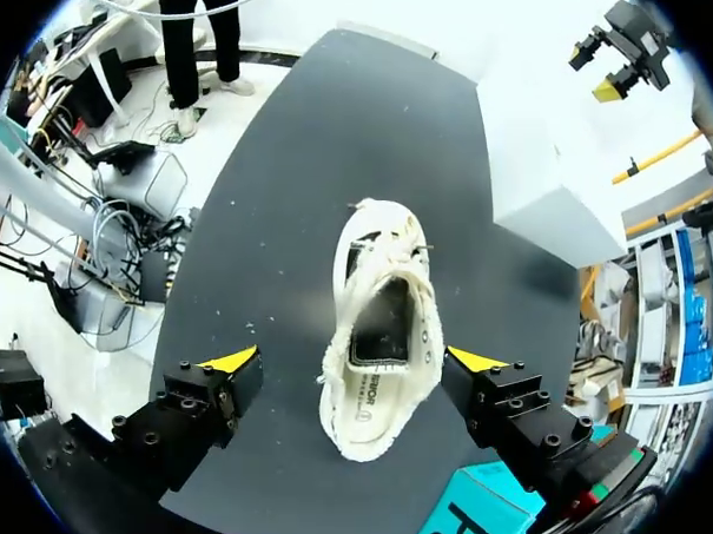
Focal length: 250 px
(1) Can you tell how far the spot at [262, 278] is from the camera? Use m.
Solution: 0.247 m.
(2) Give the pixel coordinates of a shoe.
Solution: [383, 327]
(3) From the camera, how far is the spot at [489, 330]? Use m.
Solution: 0.297 m.
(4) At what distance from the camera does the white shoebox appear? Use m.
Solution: 0.232 m.
